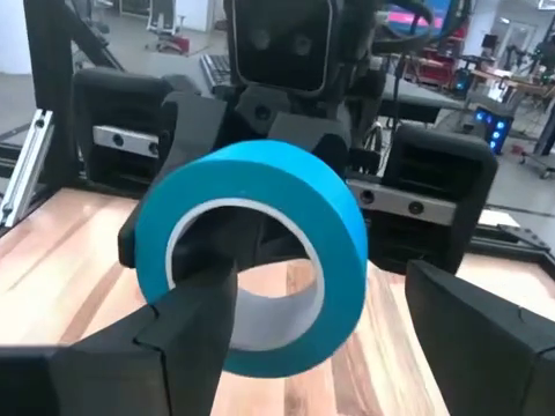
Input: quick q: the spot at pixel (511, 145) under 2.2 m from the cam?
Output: Nope
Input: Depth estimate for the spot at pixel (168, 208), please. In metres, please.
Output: 0.095 m.
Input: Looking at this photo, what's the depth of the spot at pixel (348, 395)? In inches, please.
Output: The depth is 12.4 in.
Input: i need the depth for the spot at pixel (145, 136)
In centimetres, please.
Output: Roughly 17.7 cm from the viewpoint.
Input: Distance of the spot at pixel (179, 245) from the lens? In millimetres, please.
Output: Maybe 99 mm.
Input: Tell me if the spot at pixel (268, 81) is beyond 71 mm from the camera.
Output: Yep
